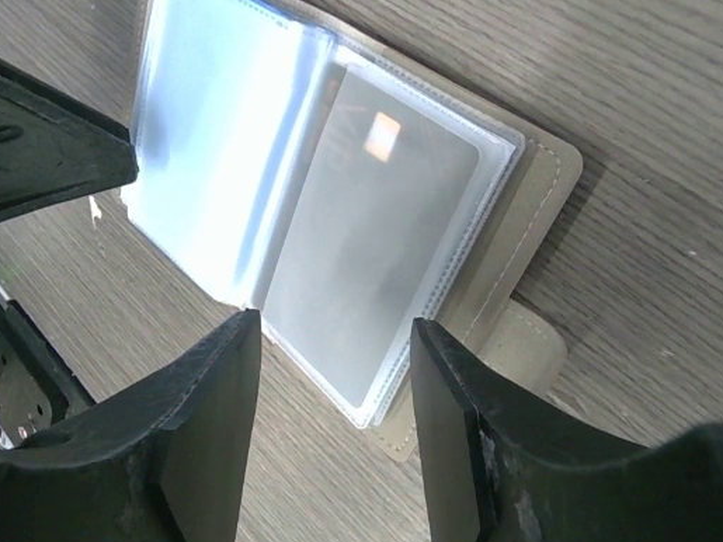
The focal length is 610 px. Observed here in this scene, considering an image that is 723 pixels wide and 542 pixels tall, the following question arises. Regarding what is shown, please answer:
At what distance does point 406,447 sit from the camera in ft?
0.611

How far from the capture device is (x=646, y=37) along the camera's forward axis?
12.5 centimetres

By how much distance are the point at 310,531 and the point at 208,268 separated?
0.105 meters

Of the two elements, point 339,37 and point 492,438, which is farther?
point 339,37

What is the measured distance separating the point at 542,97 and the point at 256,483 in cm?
18.0

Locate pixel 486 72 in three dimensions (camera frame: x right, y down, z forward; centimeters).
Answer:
(3.0, -4.8, 14.6)

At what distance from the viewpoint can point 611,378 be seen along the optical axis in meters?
0.146

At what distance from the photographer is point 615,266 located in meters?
0.139

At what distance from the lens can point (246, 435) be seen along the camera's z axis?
0.433 ft

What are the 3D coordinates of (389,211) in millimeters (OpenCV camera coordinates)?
(7, -16, 161)

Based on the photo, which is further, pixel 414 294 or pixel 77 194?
pixel 77 194

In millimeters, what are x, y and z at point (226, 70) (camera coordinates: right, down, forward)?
(-41, -60, 181)

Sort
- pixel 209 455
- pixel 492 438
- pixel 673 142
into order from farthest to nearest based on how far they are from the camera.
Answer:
pixel 673 142 > pixel 209 455 > pixel 492 438

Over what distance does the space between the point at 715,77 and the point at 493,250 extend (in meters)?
0.060

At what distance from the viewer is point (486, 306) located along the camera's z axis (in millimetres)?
160

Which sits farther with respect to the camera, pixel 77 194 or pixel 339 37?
pixel 77 194

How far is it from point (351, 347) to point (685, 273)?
88 mm

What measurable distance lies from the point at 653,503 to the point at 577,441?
0.109 ft

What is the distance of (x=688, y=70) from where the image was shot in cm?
12.2

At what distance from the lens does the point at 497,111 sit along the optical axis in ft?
0.478

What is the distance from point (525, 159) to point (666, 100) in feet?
0.105

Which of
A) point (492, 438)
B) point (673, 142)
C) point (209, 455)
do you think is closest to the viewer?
point (492, 438)

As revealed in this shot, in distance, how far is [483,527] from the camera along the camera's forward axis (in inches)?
2.83
